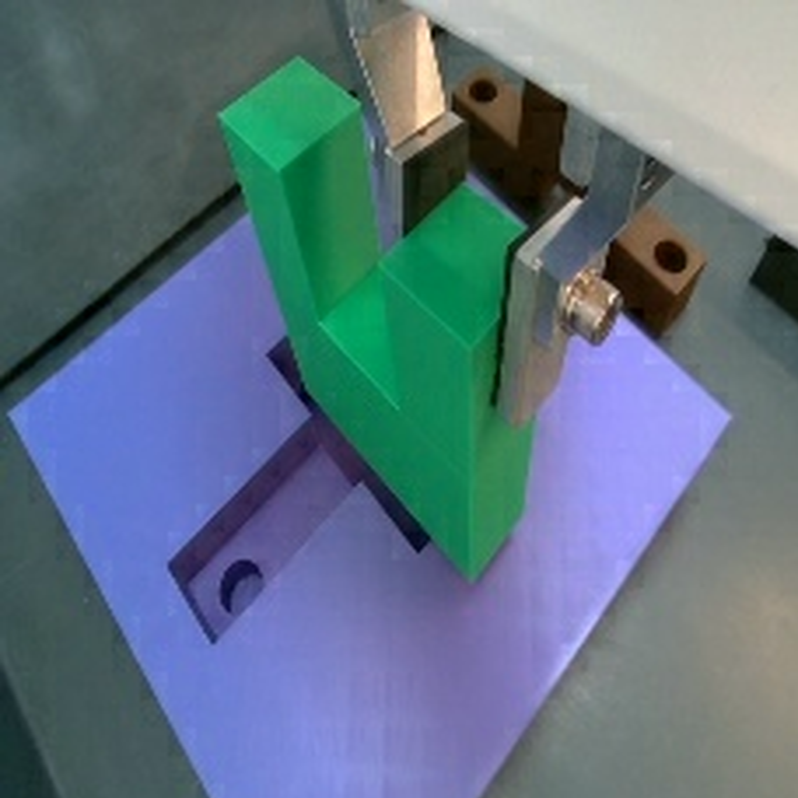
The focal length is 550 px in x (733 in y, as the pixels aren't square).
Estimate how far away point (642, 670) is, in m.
0.254
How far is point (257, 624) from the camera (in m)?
0.209
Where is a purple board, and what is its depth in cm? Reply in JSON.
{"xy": [348, 726], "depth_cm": 19.5}
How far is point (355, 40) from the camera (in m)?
0.117
